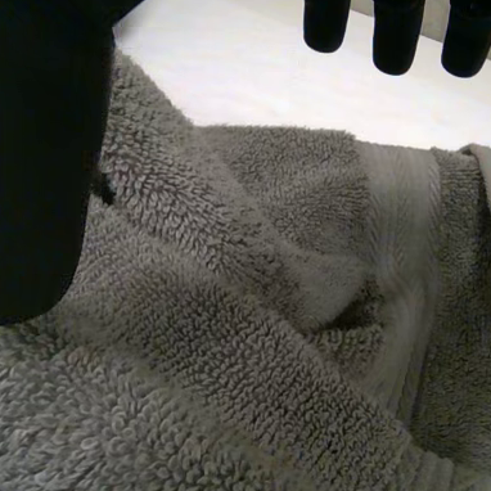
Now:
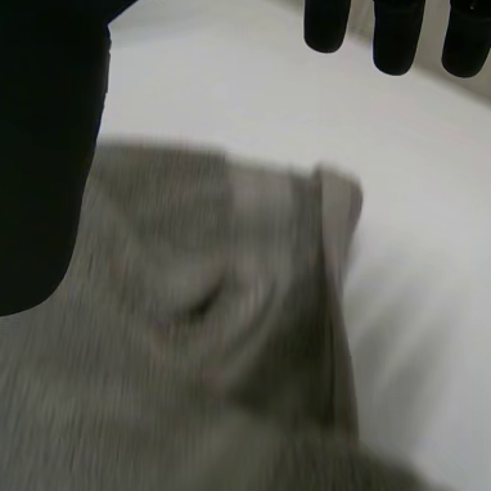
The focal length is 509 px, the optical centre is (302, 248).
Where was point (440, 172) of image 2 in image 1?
out of view
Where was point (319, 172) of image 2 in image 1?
[471, 147]
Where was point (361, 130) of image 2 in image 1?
[475, 126]
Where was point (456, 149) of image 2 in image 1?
out of view
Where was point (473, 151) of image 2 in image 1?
out of view
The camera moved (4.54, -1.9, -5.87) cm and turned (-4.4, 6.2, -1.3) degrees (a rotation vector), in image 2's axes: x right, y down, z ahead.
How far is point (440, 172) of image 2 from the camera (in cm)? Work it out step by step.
In image 1: out of view, so can't triangulate
Estimated depth ≈ 46.8 cm
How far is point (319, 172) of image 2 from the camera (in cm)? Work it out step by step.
In image 1: (471, 147)
Lens distortion: small
Corrected for the turn = (471, 147) rotated by (4.4, -6.2, 1.3) degrees = (417, 113)
Shift in x = 417 − 319 = 98 px
Pixels from centre = 417 − 302 = 115 px
Depth = (focal length × move right − pixels from centre × move ahead) / shift = (509 × 4.54 − 115 × (-5.87)) / 98 = (2310.86 − (-675.05)) / 98 = 2985.91 / 98 = 30.5 cm
